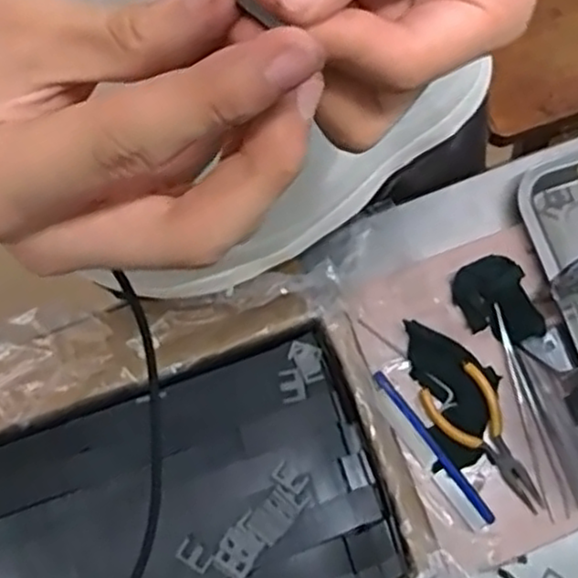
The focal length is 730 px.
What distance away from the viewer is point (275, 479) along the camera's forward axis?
527mm

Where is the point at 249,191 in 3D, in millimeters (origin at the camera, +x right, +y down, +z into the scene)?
(-10, -26, 194)

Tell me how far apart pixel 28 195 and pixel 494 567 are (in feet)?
1.548

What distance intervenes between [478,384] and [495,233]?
13.5 centimetres

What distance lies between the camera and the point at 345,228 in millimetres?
637

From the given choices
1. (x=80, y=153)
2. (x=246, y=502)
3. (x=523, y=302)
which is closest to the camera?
(x=80, y=153)

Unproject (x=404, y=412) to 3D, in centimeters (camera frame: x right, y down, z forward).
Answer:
(9.3, 9.9, 58.1)

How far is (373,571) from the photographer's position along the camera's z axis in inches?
20.36

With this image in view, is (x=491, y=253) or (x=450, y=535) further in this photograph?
(x=491, y=253)

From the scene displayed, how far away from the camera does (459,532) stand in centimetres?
54.8

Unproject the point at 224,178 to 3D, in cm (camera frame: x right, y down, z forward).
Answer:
(-1.7, -2.9, 19.5)

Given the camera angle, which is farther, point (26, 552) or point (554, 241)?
point (554, 241)

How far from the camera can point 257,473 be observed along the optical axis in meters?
0.534

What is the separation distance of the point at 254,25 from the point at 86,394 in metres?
0.422

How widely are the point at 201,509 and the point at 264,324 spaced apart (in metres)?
0.142

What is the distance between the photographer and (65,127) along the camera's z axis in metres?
0.182

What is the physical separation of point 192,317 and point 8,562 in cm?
21.6

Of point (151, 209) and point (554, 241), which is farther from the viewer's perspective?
point (554, 241)

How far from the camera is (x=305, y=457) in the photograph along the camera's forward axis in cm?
53.3

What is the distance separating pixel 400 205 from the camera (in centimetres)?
63.7

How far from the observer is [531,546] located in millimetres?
545

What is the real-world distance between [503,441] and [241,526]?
0.214 m

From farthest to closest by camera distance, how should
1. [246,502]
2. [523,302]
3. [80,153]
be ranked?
[523,302]
[246,502]
[80,153]
